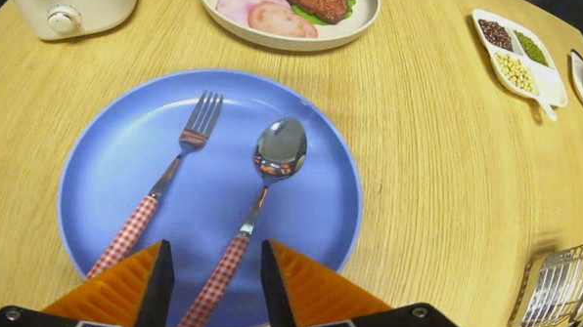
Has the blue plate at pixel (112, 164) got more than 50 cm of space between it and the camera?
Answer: No
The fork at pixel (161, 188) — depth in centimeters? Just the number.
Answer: 20.3
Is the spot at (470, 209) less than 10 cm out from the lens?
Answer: No
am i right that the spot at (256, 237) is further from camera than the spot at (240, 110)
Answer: No
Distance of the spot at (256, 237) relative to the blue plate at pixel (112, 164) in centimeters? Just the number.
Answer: 12.3
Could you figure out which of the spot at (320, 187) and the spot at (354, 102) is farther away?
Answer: spot at (354, 102)
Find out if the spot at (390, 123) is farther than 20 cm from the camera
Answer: Yes
